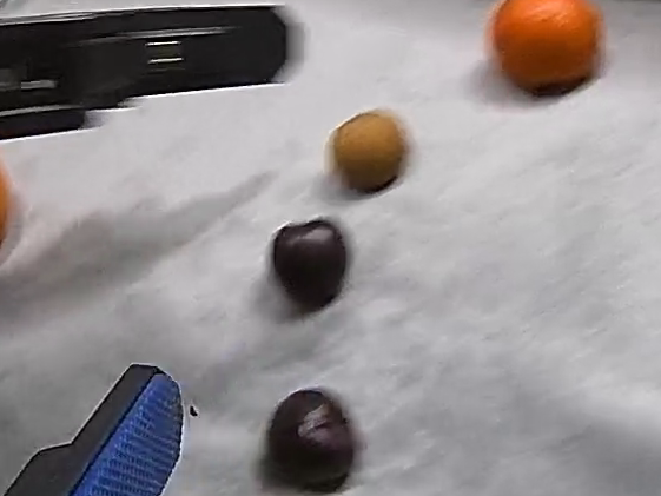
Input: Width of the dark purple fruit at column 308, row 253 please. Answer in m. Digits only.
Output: 0.022
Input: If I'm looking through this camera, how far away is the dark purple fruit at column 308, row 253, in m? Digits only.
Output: 0.201
